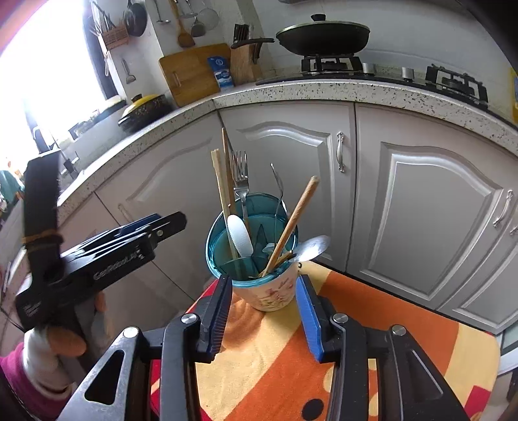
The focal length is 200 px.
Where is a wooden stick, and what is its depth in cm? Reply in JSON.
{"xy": [214, 154], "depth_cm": 24.6}
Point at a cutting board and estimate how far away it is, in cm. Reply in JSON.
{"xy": [187, 72], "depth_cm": 64.3}
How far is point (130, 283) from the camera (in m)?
0.539
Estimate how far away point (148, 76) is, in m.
0.685
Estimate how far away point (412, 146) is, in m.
0.294
